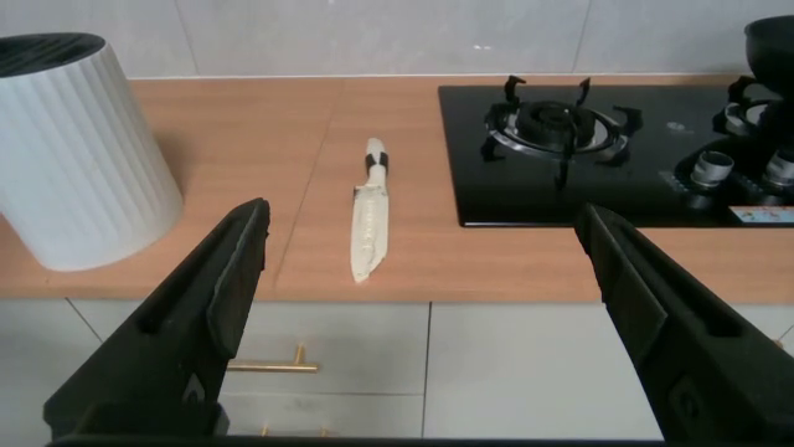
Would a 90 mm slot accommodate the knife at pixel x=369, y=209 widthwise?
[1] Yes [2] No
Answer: [1]
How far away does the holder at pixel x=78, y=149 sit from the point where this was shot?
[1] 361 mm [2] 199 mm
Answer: [1]
